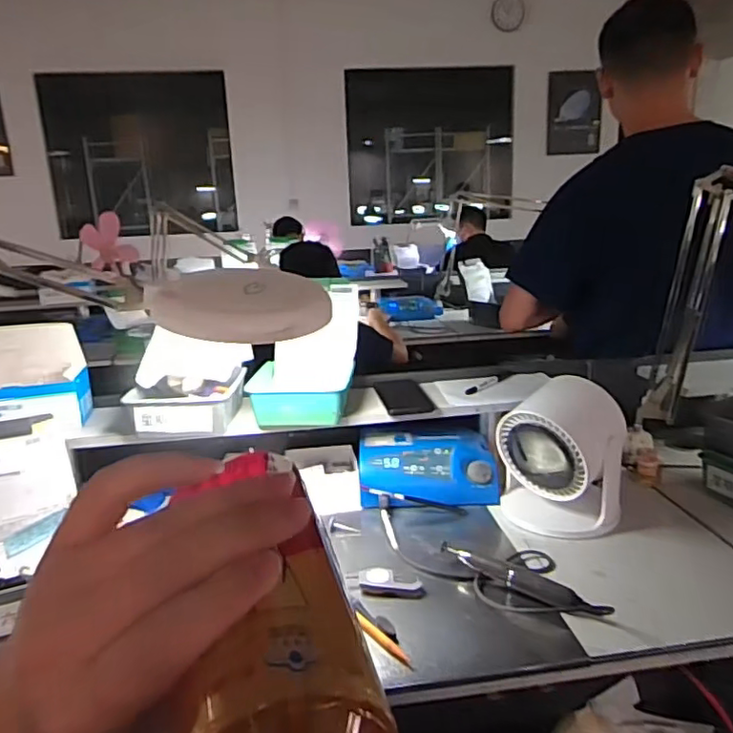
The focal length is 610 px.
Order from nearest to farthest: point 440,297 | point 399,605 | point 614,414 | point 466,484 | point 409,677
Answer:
1. point 409,677
2. point 399,605
3. point 614,414
4. point 466,484
5. point 440,297

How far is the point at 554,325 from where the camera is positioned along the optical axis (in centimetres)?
227.3

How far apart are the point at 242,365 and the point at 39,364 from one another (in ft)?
1.092

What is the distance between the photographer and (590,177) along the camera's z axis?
3.944 feet

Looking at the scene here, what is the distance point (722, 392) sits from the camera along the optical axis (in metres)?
1.160

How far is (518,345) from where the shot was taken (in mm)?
2358

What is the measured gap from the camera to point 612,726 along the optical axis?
26.67 inches

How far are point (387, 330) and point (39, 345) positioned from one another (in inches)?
52.90

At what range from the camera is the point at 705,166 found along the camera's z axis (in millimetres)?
1143

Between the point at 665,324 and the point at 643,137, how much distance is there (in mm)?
349

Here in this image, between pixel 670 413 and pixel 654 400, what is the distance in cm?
3.7

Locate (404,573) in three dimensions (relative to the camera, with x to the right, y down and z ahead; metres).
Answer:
(0.050, 0.272, 0.802)

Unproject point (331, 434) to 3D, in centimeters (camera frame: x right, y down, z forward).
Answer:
(-6.6, 12.9, 115.2)

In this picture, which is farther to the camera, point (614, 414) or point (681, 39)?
point (681, 39)

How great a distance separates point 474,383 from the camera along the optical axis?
1.145 m

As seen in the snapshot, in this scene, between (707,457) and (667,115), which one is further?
(667,115)

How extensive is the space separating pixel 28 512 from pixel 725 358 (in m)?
1.199

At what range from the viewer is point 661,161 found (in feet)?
3.669

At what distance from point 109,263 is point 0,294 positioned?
0.412 m

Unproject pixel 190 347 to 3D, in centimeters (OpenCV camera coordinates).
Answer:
(-30.4, -3.2, 105.1)

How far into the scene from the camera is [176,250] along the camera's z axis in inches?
99.41

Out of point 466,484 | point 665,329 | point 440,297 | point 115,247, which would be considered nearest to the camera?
point 466,484

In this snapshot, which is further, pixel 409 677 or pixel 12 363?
pixel 12 363
